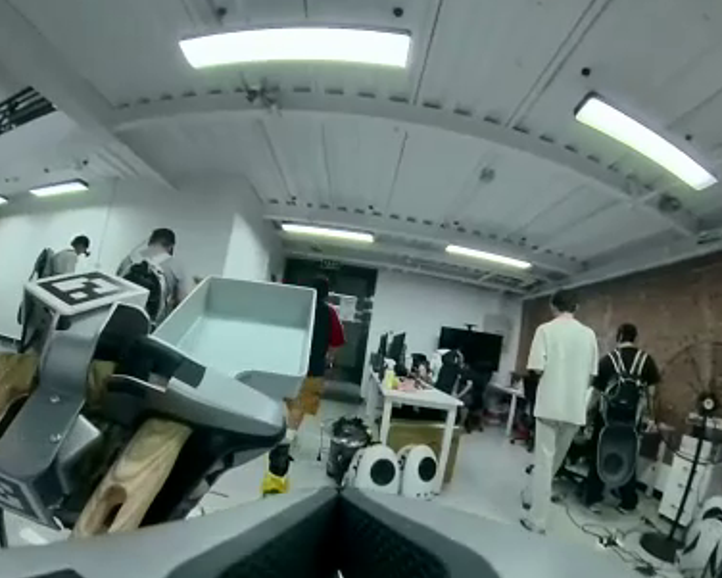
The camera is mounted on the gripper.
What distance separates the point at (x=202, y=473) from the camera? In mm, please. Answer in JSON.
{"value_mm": 128}
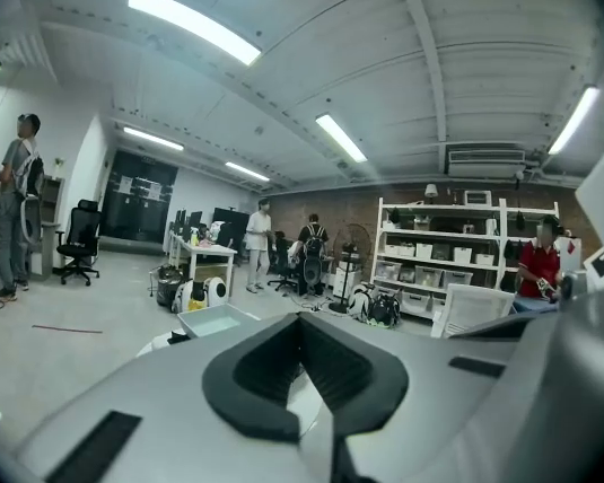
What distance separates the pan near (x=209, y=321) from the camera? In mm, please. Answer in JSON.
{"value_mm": 409}
